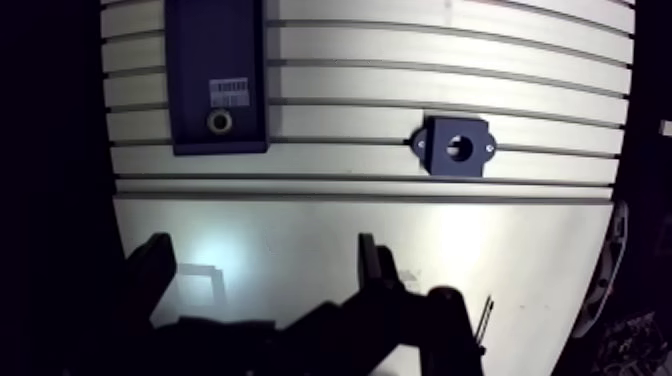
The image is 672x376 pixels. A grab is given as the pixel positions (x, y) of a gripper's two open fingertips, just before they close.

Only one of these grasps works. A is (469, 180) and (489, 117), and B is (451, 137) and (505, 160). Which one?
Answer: A

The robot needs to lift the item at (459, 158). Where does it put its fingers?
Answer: [[452, 178], [460, 112]]

